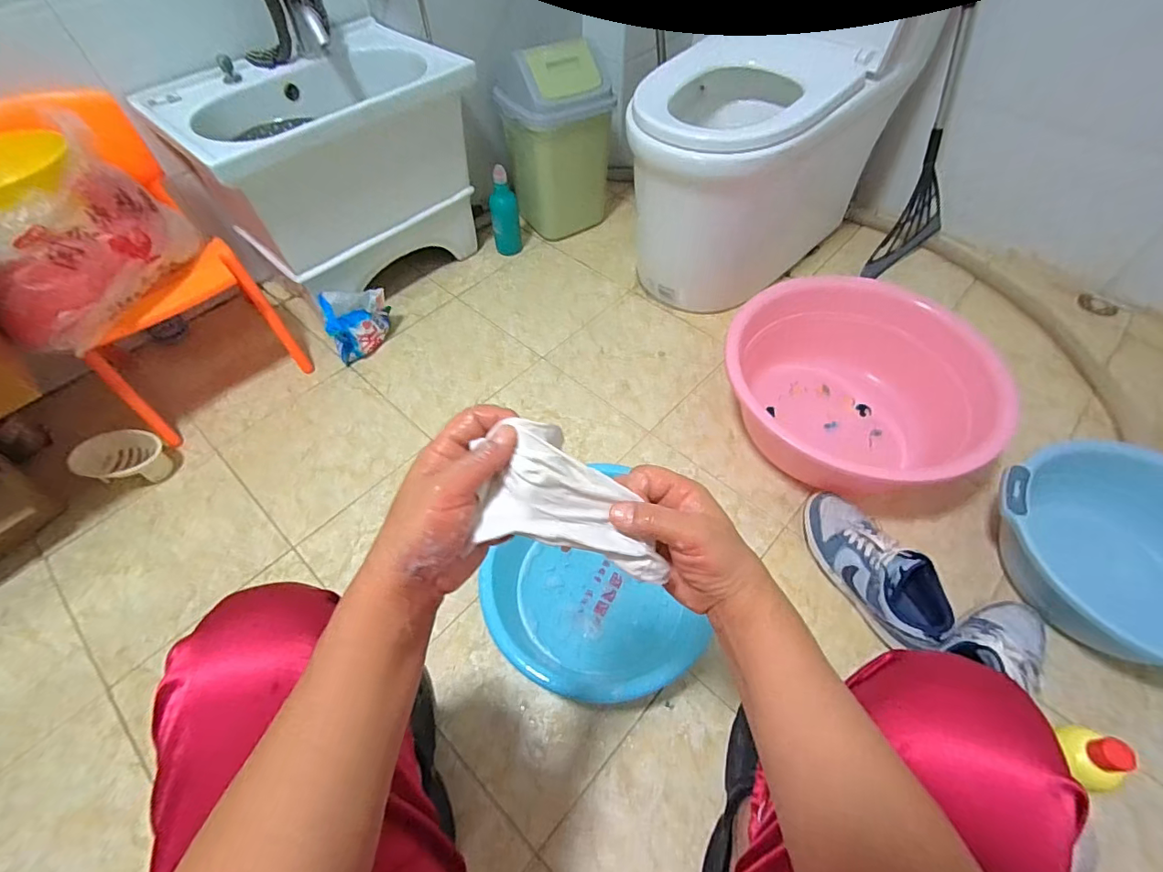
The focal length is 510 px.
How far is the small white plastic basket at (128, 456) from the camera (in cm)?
101.7
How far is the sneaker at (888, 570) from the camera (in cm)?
82.8
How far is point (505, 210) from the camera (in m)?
1.29
